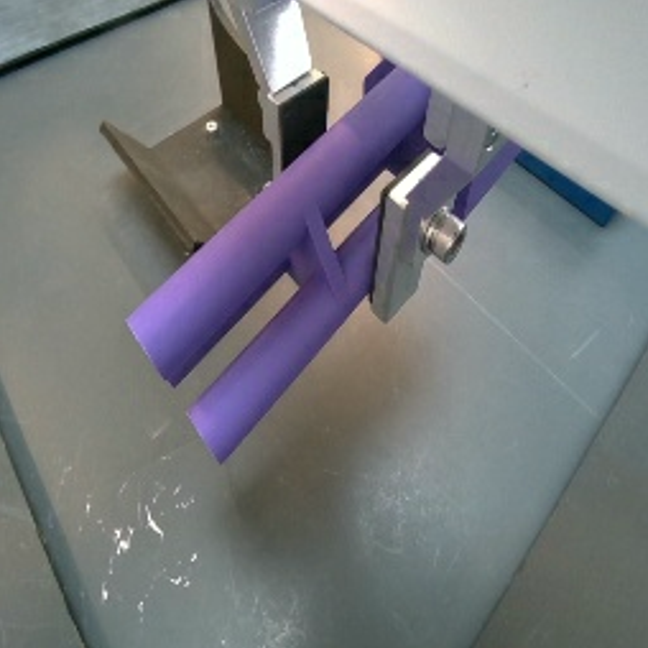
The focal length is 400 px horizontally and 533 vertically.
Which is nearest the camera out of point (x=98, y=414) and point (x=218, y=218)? point (x=98, y=414)
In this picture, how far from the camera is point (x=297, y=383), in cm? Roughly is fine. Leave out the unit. 23
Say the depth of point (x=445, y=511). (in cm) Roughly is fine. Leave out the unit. 20
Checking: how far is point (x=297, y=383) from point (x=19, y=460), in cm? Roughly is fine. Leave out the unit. 15
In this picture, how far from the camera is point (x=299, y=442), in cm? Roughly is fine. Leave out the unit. 22
